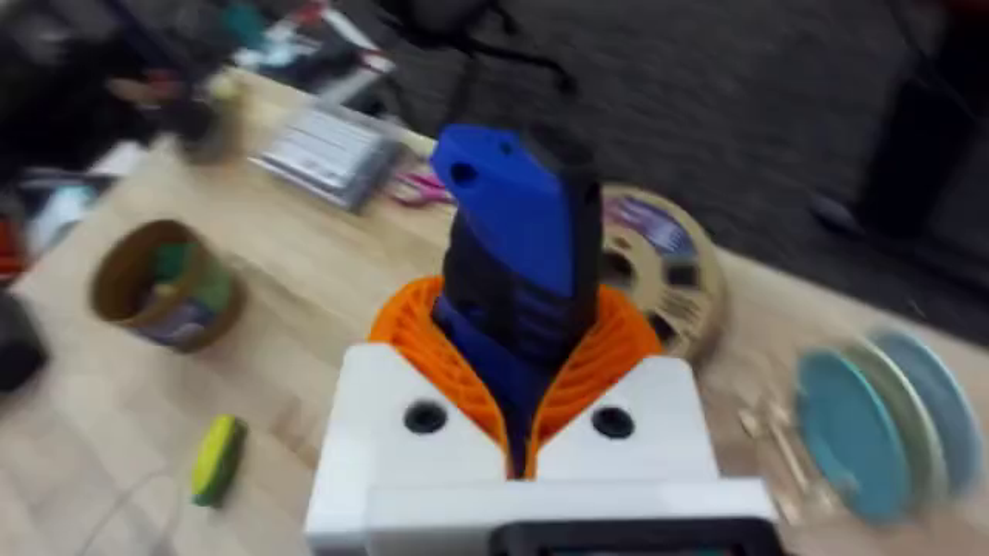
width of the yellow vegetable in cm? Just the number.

4.3

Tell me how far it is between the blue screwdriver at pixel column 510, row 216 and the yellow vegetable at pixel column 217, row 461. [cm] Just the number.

55.1

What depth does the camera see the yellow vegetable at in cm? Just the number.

57.9

